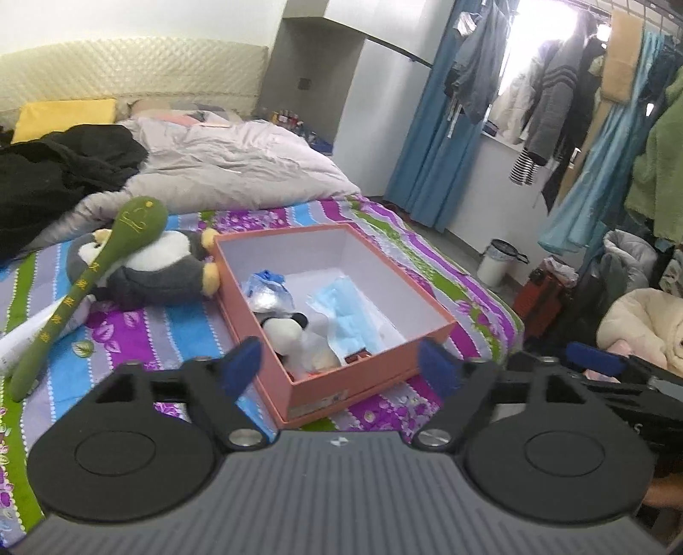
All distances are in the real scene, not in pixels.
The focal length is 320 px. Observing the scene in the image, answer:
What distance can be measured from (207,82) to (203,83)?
0.89 inches

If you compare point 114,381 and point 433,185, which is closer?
point 114,381

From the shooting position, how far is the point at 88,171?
583 mm

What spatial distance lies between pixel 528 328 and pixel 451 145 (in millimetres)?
1428

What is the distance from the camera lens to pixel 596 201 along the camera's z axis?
94.5 cm

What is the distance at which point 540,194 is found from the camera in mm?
1912

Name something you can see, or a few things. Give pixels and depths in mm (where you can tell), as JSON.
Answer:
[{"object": "open orange box", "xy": [363, 380], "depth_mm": 427}, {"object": "foil bag", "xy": [267, 293], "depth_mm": 468}, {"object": "penguin plush", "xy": [158, 273], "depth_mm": 469}, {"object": "red suitcase", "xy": [542, 295], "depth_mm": 1499}, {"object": "cream blanket", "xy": [640, 325]}, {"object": "small panda plush", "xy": [286, 333], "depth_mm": 461}]

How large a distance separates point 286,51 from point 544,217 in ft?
7.08

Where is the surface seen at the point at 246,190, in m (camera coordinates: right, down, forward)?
(-0.263, -0.217, 0.845)

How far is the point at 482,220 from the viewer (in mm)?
2325

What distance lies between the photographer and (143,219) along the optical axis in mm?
478

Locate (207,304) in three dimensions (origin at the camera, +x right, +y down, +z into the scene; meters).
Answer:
(-0.250, 0.068, 0.558)

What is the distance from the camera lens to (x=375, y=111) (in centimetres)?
208.6

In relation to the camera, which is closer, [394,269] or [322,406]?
[322,406]

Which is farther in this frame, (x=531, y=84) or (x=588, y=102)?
(x=531, y=84)

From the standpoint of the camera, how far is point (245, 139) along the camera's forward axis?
1.23m

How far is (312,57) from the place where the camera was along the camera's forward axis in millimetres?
1964

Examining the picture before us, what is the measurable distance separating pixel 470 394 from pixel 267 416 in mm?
392
